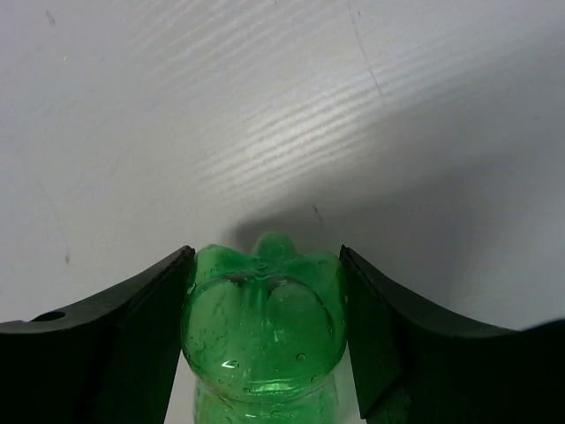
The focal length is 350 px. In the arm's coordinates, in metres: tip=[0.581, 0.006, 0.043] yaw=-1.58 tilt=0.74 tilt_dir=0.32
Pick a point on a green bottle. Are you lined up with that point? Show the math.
Green bottle: pixel (263, 335)
Spot straight below the gripper: (268, 255)
Gap right in the image ≈ 0.013 m
Gap up in the image ≈ -0.012 m
Image right, in the arm's axes = (cos(yaw), sin(yaw)) = (cos(-1.58), sin(-1.58)) = (-0.009, -1.000)
Image up, in the arm's axes = (-sin(yaw), cos(yaw)) = (1.000, -0.009)
Move = gap right × image right + gap up × image up = 0.013 × (-0.009, -1.000) + (-0.012) × (1.000, -0.009) = (-0.012, -0.013) m
New position = tip + move = (0.581, 0.006) + (-0.012, -0.013) = (0.569, -0.007) m
Length of the move = √((-0.012)² + (-0.013)²) = 0.018 m
Lined up (within 0.02 m)? 0.018 < 0.02, so yes
